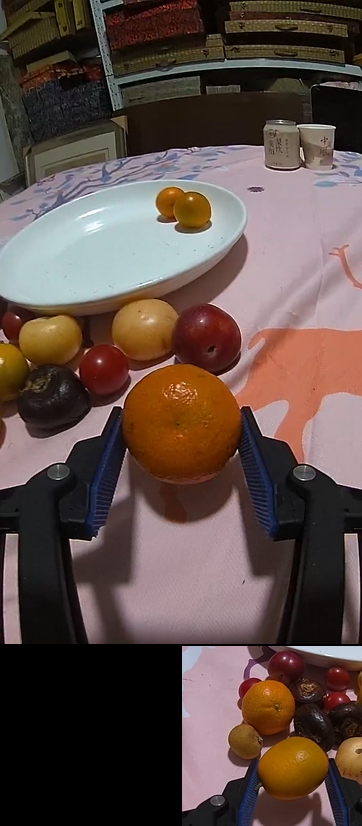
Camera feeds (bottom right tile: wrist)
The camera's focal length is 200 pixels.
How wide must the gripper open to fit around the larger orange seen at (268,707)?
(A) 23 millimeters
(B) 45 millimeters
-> B
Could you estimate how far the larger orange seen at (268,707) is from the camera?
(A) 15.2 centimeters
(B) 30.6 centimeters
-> A
